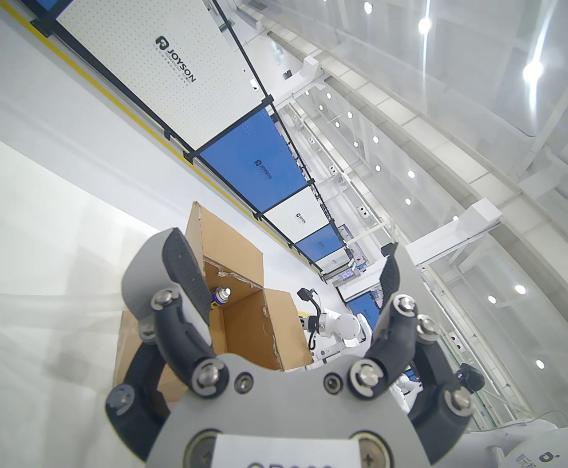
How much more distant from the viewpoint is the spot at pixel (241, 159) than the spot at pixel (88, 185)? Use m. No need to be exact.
1.6m
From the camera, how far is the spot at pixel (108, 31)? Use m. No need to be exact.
1.4m
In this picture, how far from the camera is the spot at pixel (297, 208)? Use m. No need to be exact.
3.9m
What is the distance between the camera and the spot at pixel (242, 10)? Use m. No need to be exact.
7.0m
